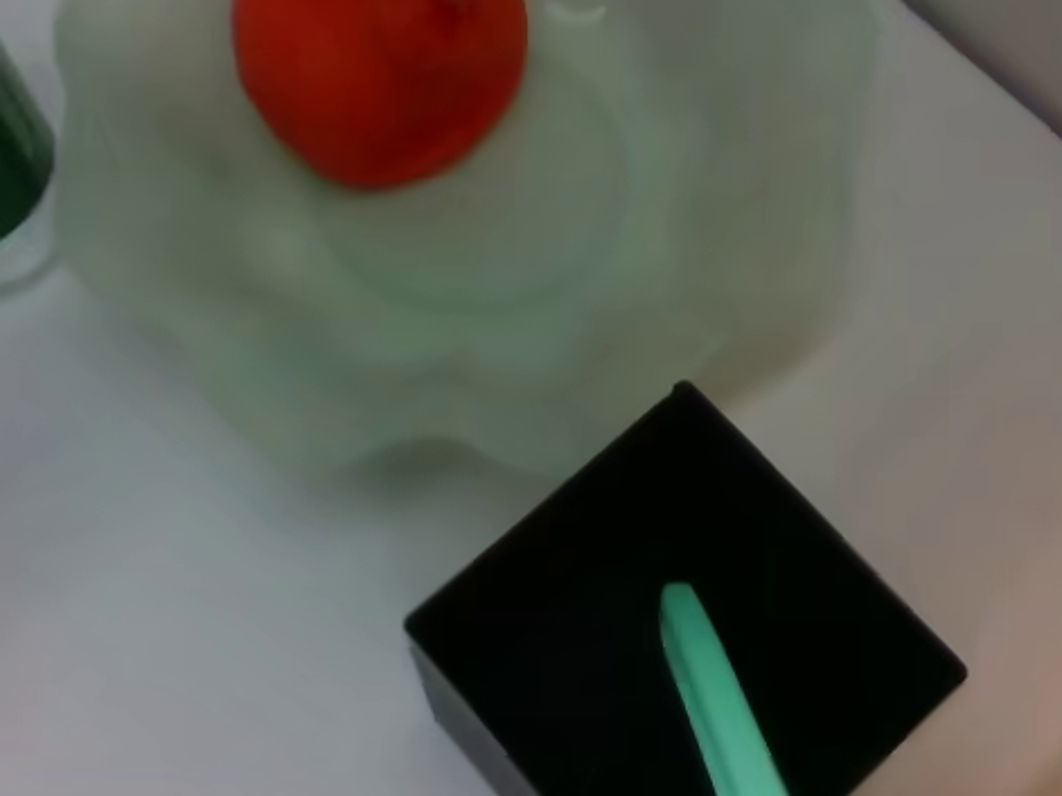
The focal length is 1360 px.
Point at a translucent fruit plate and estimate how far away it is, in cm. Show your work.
Location: (641, 231)
Edges: (71, 107), (856, 122)
Size in pixels = √((856 - 71)² + (122 - 107)²) = 785 px
Physical size ≈ 21.2 cm
Depth = focal length · physical size / size in pixels = 1360 · 21.2 / 785 = 36.7 cm
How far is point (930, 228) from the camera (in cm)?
39.9
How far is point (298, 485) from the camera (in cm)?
36.8
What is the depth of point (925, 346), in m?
0.383
